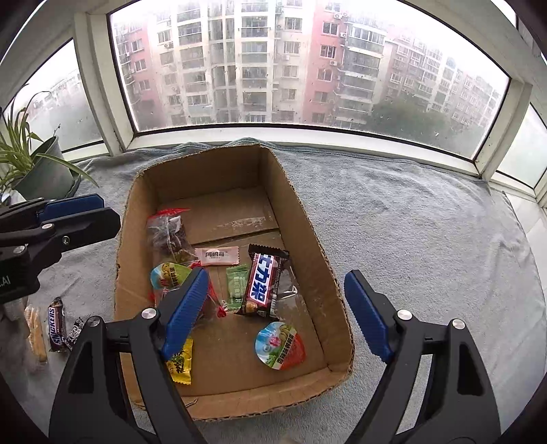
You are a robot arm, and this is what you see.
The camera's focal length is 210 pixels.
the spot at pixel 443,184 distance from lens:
12.6 in
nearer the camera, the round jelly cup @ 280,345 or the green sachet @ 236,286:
The round jelly cup
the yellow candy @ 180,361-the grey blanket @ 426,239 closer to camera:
The yellow candy
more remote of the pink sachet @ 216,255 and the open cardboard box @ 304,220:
The pink sachet
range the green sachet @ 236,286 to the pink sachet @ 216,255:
1.7 in
